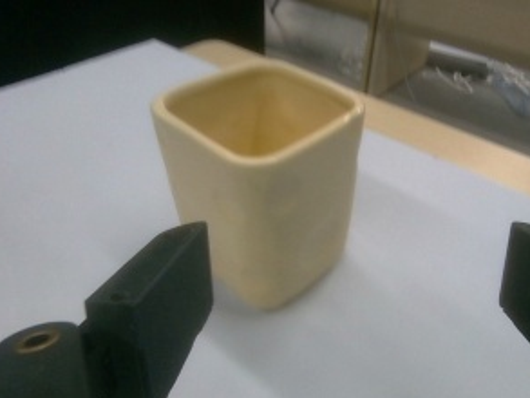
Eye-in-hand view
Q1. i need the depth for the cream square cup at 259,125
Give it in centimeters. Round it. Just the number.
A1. 24

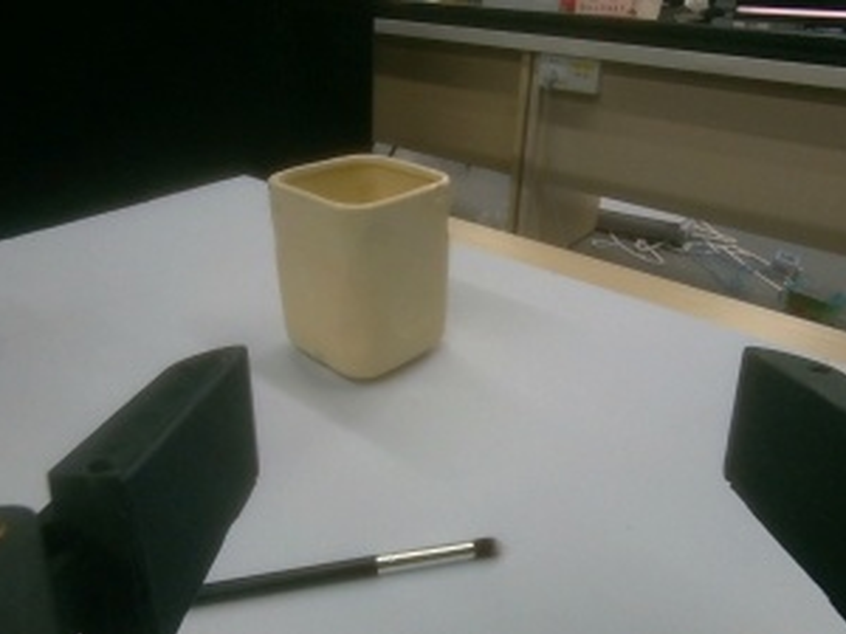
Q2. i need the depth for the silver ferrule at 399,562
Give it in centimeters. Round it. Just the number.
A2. 25

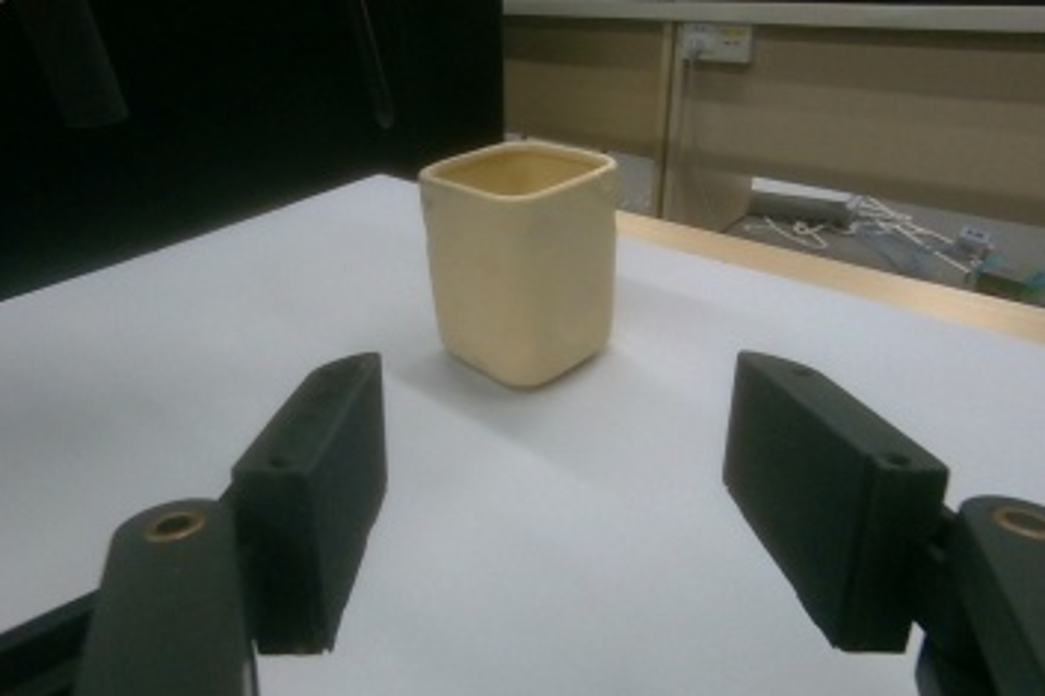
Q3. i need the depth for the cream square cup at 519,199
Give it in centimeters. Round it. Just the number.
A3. 29

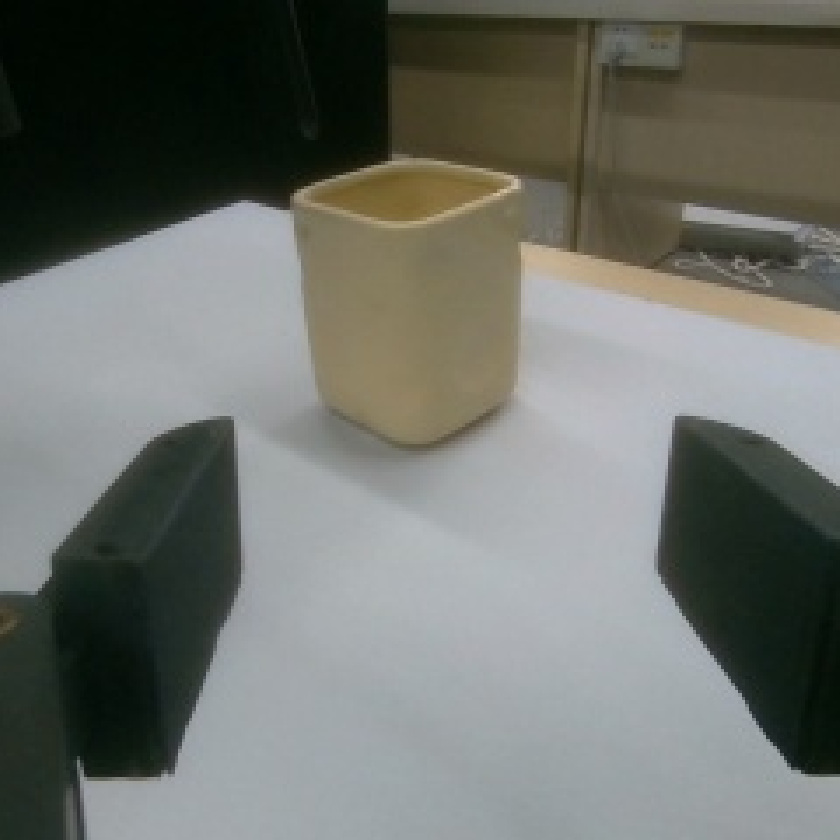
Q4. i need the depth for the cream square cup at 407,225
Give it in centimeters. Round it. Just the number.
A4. 29

